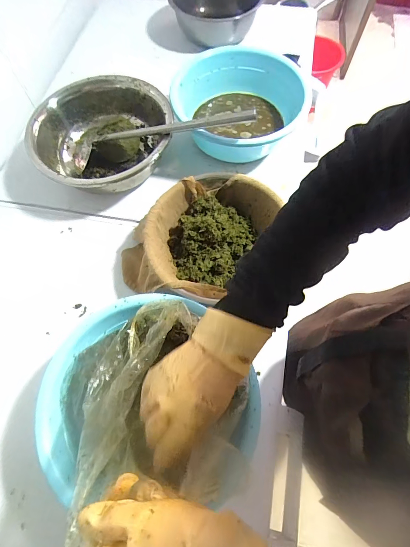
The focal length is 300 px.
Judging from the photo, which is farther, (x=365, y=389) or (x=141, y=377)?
(x=141, y=377)

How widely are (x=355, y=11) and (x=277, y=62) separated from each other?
76.49 inches

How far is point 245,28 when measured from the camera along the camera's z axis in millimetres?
993

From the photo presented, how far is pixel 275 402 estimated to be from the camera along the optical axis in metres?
0.589

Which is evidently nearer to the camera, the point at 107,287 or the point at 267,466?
the point at 267,466

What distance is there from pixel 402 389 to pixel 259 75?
838mm

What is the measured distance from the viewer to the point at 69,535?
0.285 metres

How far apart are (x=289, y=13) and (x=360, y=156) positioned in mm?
1150

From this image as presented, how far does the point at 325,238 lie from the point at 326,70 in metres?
1.907

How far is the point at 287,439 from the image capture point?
1.908ft

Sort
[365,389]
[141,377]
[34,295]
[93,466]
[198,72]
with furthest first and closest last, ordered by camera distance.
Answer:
[198,72], [34,295], [141,377], [365,389], [93,466]

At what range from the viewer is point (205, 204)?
2.186ft

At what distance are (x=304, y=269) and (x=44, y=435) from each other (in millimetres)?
451

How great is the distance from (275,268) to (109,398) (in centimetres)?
28.8

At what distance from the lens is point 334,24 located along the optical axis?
210.3cm

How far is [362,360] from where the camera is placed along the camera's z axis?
40.7cm

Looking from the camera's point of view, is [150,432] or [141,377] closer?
[150,432]

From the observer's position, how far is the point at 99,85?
2.615 ft

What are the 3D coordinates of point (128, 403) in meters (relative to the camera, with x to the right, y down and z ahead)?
(-0.115, 0.195, 0.455)

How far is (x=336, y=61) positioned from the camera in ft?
5.829

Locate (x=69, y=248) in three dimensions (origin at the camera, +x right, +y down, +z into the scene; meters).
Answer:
(-0.329, -0.060, 0.733)

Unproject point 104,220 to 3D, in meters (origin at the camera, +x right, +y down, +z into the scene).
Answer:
(-0.251, -0.132, 0.755)

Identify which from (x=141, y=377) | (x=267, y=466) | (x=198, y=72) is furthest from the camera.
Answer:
(x=198, y=72)
